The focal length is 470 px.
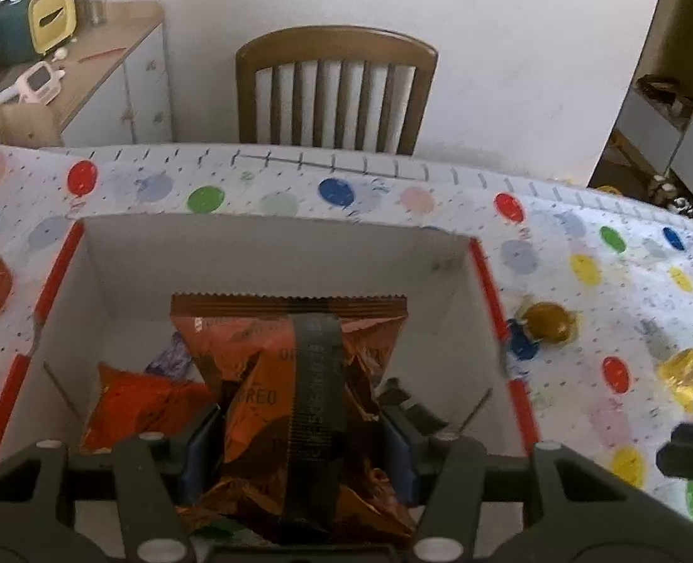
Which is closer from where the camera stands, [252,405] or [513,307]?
[252,405]

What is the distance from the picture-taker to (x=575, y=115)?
1.158m

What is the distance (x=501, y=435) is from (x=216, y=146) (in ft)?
1.452

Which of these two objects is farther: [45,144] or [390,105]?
[390,105]

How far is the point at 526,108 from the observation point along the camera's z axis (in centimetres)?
114.5

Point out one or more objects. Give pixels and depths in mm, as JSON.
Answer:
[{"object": "open red-and-white box", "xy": [485, 282], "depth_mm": 284}]

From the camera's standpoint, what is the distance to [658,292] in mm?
467

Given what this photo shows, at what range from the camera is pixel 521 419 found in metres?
0.220

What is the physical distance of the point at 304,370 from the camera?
12.7 cm

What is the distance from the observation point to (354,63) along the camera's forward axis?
3.069 ft

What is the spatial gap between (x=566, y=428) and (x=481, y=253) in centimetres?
16.1

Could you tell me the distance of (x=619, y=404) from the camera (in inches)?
13.81

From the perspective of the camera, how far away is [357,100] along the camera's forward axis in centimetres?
100.0

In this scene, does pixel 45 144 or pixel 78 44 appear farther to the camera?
pixel 78 44

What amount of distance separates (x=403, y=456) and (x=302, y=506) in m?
0.029

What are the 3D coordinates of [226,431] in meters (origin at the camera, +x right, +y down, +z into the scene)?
(-0.031, 0.039, 0.116)

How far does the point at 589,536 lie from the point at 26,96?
2.319 ft

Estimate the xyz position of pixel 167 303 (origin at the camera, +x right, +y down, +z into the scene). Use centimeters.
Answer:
(-13.3, 1.6, 33.3)
